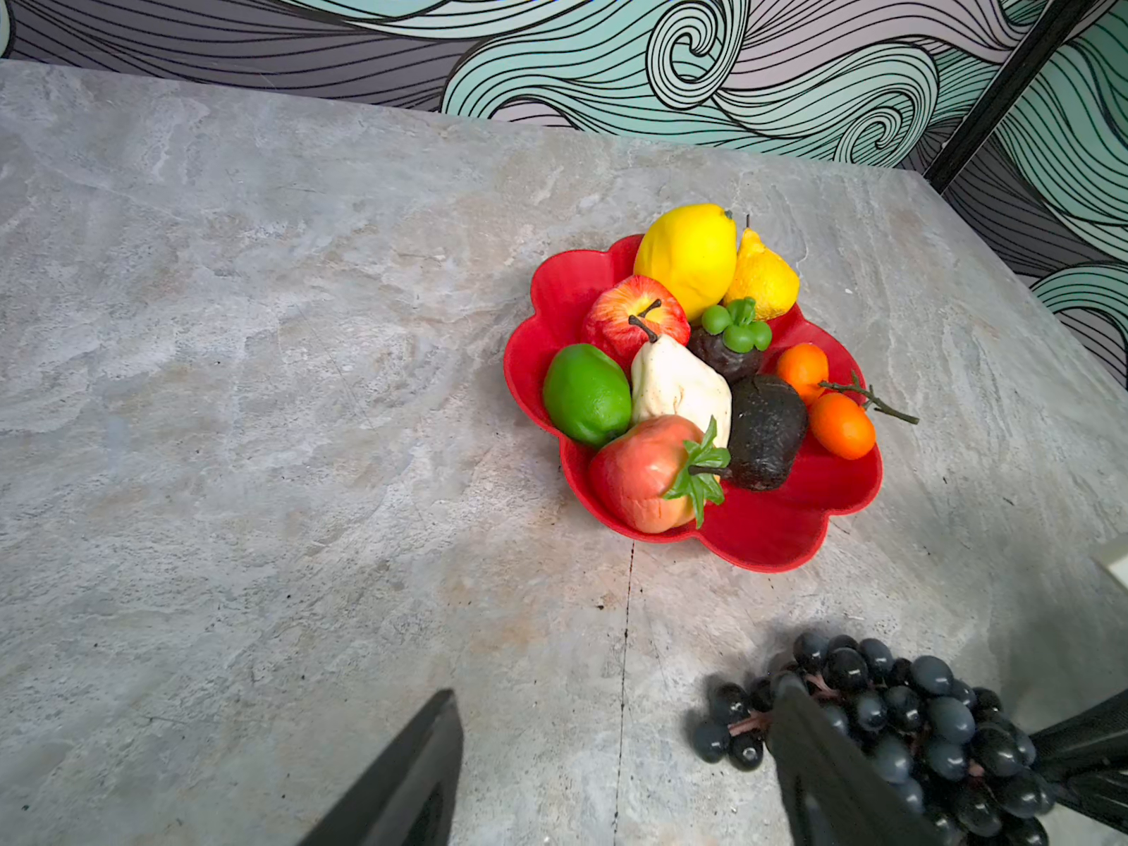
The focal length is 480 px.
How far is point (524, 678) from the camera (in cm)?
23.7
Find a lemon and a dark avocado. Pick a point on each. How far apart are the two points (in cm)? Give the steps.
Lemon: pixel (685, 256), depth ≈ 32.2 cm
Dark avocado: pixel (770, 421), depth ≈ 29.7 cm
Offset across the image ≈ 11.6 cm
Depth offset = 32.2 - 29.7 = 2.5 cm
Total distance = sqrt(offset across the image^2 + depth offset^2) = sqrt(11.6^2 + 2.5^2) = 11.9 cm
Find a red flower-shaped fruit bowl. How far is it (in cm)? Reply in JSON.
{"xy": [765, 530], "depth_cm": 27.6}
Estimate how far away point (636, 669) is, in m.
0.252
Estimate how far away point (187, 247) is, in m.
0.324
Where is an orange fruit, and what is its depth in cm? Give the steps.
Location: (840, 424)
Opposite edges: (823, 445), (861, 407)
Span in pixels = sqrt((861 - 823)^2 + (445 - 407)^2) = 54 px
Real span ≈ 3.4 cm
Distance = focal length * real span / span in pixels = 480 * 3.4 / 54 = 30.2 cm
